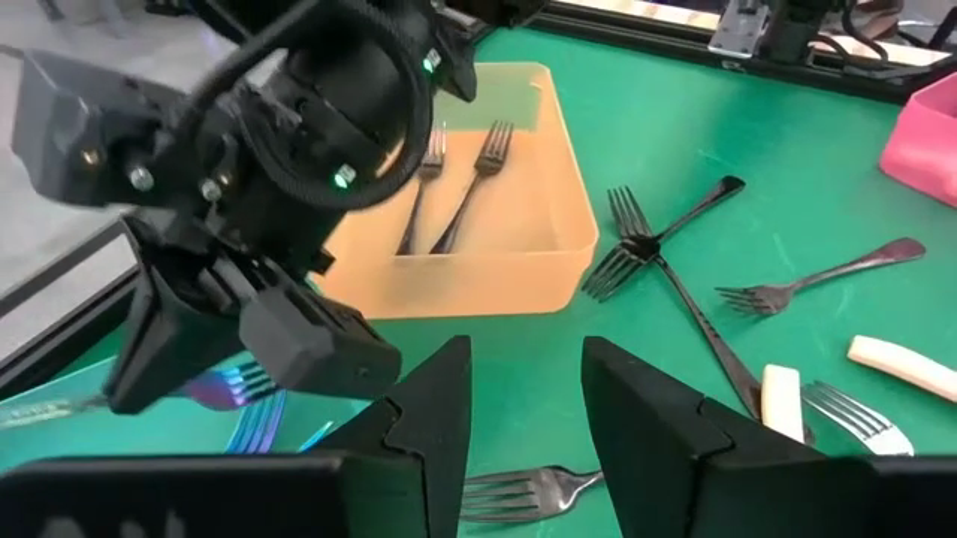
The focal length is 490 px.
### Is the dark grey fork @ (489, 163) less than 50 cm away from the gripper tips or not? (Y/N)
Y

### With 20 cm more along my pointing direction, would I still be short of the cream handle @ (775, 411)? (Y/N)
N

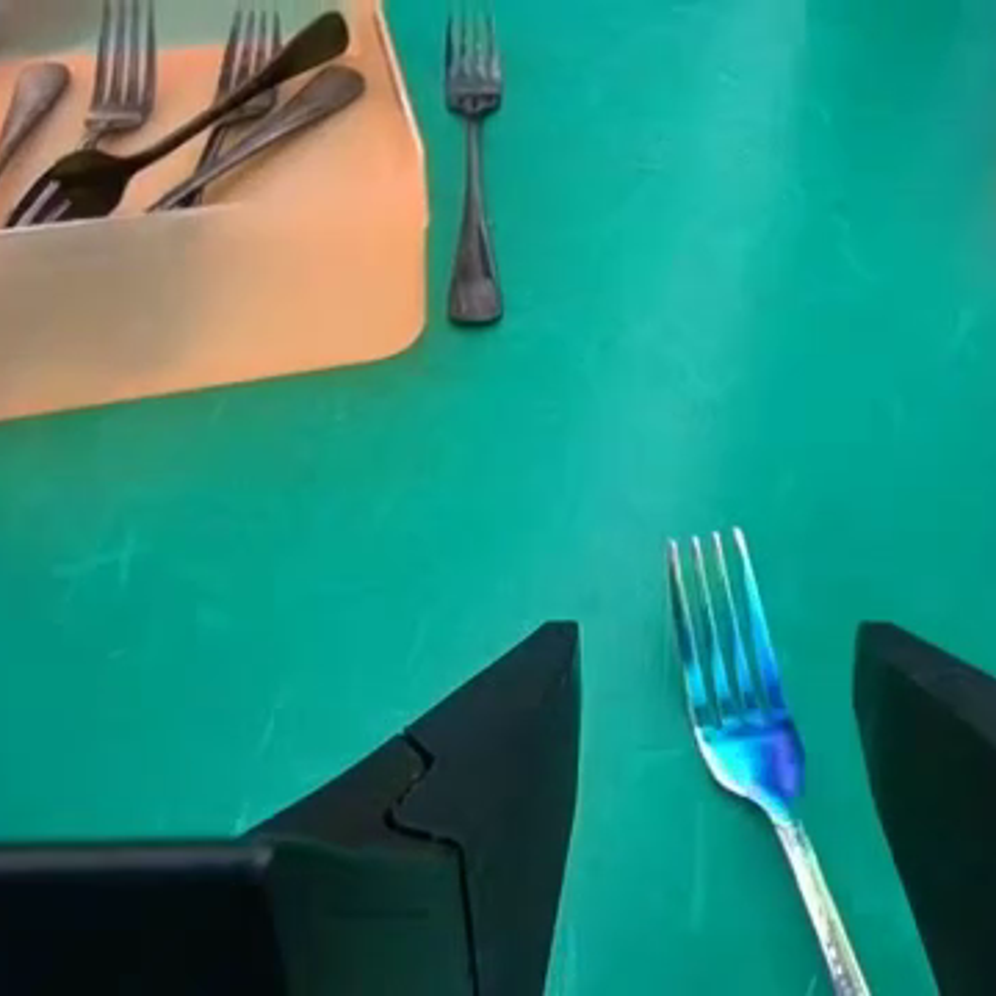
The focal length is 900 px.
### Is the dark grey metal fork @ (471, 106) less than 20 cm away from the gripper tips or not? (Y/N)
N

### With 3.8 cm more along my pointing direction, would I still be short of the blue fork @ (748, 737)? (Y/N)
Y

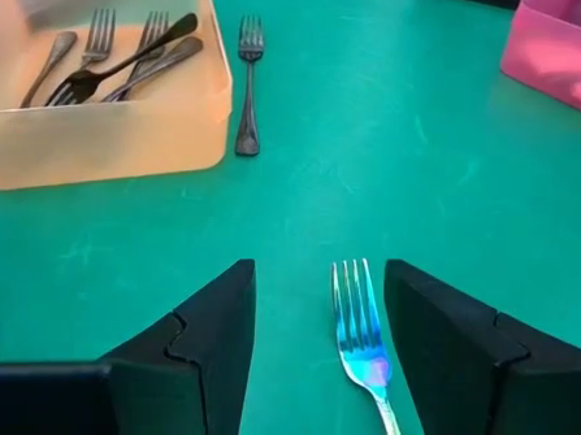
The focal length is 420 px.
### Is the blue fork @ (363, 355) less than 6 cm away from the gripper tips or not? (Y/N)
N

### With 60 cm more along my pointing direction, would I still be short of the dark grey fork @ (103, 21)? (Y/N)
N

